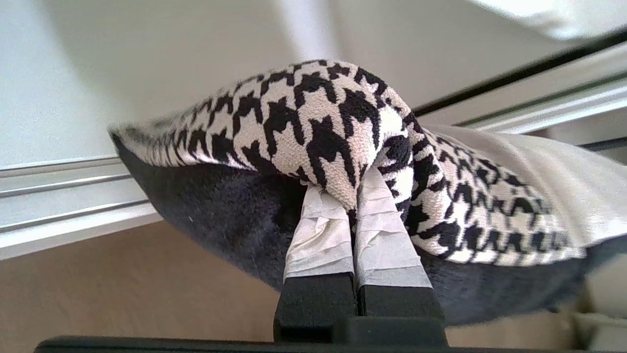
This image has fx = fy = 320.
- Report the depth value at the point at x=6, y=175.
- roughly 393 mm
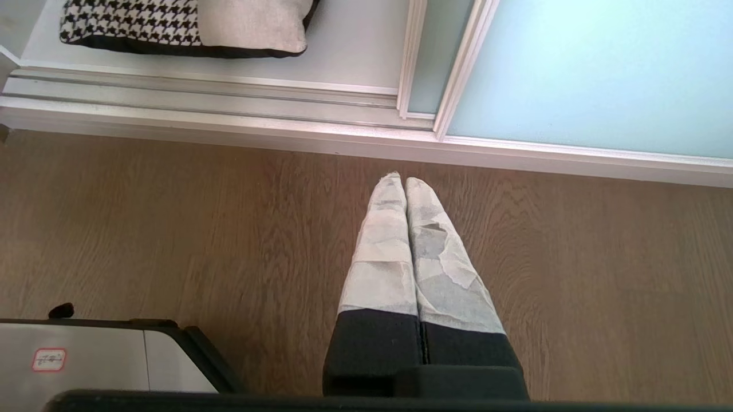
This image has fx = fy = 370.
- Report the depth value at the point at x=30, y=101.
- roughly 677 mm
